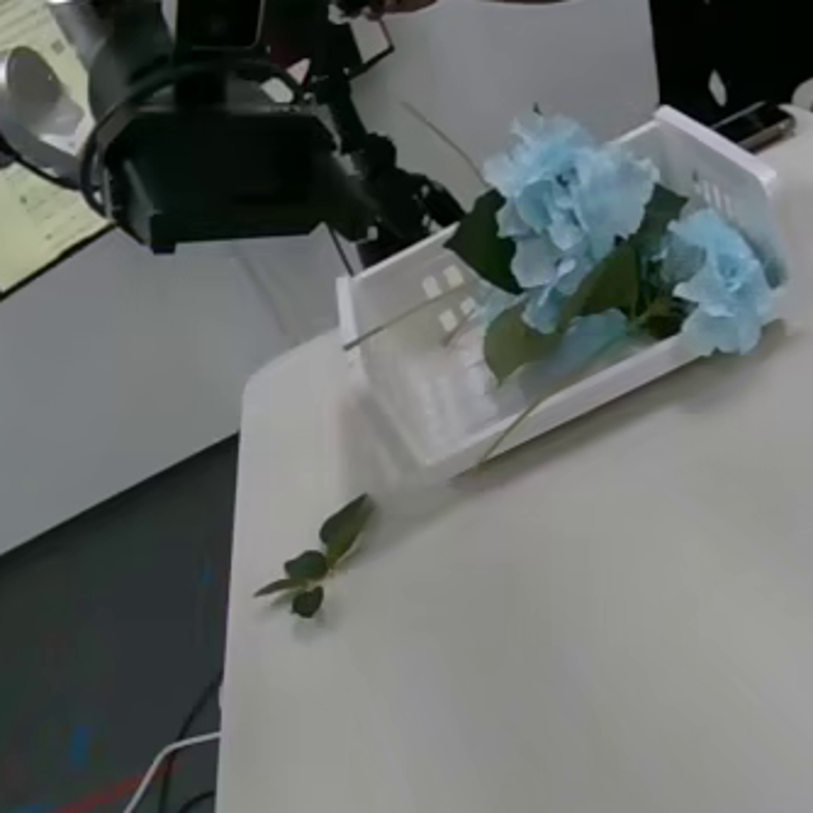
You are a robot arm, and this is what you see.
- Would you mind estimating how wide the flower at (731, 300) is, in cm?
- 6.5 centimetres.
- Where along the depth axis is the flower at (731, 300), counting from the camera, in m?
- 0.721 metres.
